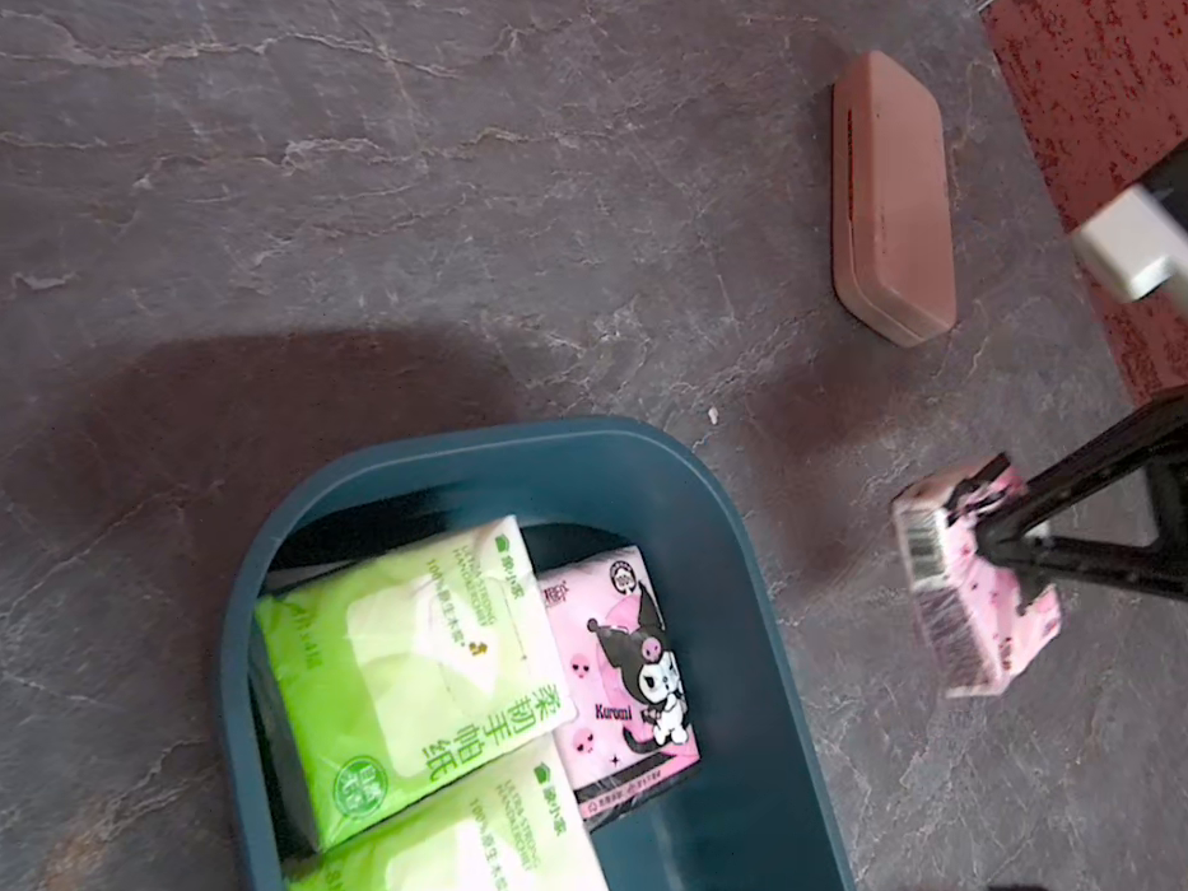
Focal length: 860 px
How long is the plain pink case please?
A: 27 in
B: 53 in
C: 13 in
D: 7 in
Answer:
D
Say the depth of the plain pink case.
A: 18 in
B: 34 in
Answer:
A
